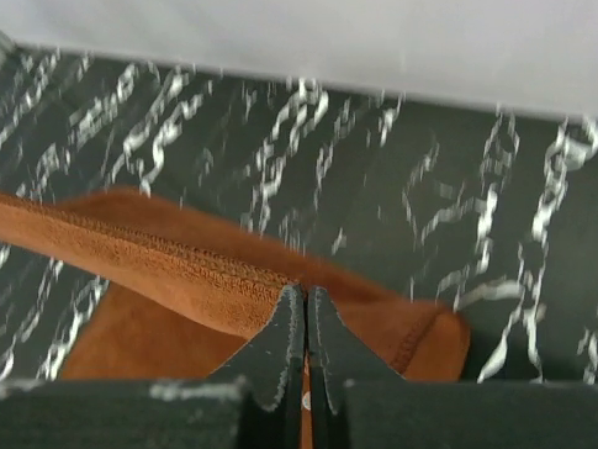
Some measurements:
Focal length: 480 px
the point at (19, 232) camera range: 260 millimeters
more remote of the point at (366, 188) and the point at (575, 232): the point at (366, 188)
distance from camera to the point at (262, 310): 169 millimeters
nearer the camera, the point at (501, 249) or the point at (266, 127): the point at (501, 249)
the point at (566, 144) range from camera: 314 millimeters
